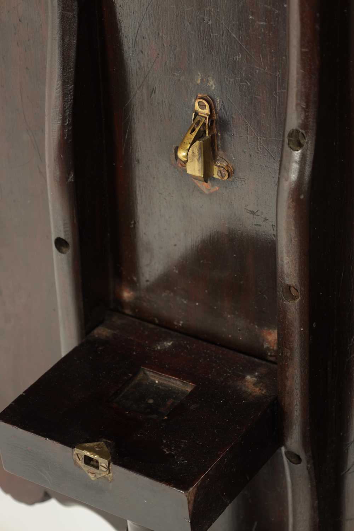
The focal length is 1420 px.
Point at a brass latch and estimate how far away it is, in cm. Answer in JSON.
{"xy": [203, 144], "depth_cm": 61.3}
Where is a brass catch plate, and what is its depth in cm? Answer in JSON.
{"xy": [93, 458], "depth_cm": 60.0}
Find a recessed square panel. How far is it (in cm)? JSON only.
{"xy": [152, 394], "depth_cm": 63.8}
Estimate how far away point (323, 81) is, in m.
0.557
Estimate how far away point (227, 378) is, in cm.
63.8
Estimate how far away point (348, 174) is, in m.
0.589
